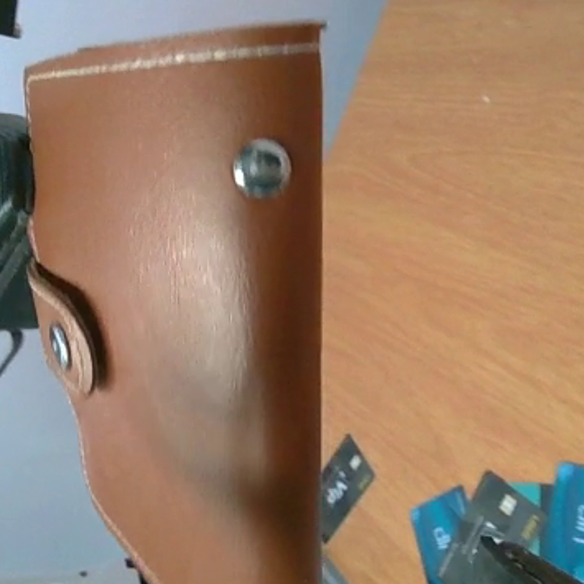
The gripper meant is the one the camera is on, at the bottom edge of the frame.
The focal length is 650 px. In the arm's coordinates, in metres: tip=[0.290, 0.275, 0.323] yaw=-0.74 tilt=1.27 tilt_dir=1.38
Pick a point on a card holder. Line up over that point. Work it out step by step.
Card holder: pixel (191, 319)
Where the gripper would land: (250, 577)
Offset right in the image ≈ 0.017 m, ignoring height (the point only appears left of the landing spot because of the viewpoint)
Offset up in the image ≈ 0.030 m
Image right, in the arm's axes = (cos(yaw), sin(yaw)) = (cos(-0.74), sin(-0.74)) = (0.738, -0.674)
Image up, in the arm's axes = (-sin(yaw), cos(yaw)) = (0.674, 0.738)
Move = offset right × image right + offset up × image up = 0.017 × (0.738, -0.674) + 0.030 × (0.674, 0.738) = (0.033, 0.011) m
Goal = tip + move = (0.290, 0.275) + (0.033, 0.011) = (0.323, 0.286) m
Length of the move = √(0.033² + 0.011²) = 0.035 m
Lined up before moving (within 0.02 m)? 0.035 ≥ 0.02, so no
